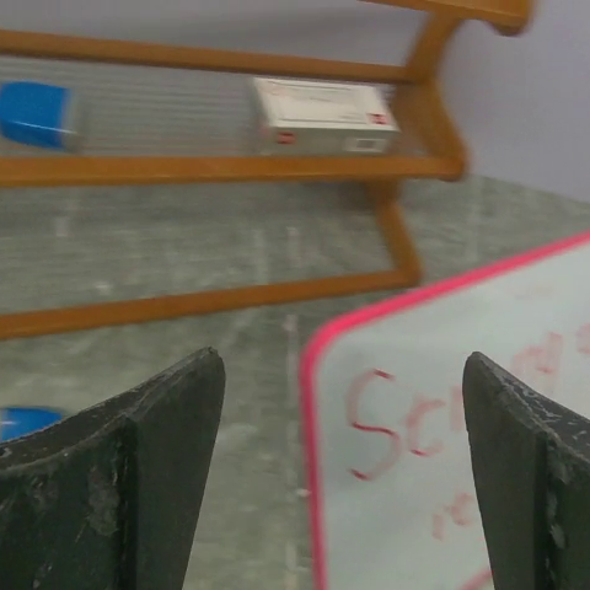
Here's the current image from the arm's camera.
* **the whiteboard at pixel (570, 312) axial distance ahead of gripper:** 151 mm
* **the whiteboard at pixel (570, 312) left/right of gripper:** Right
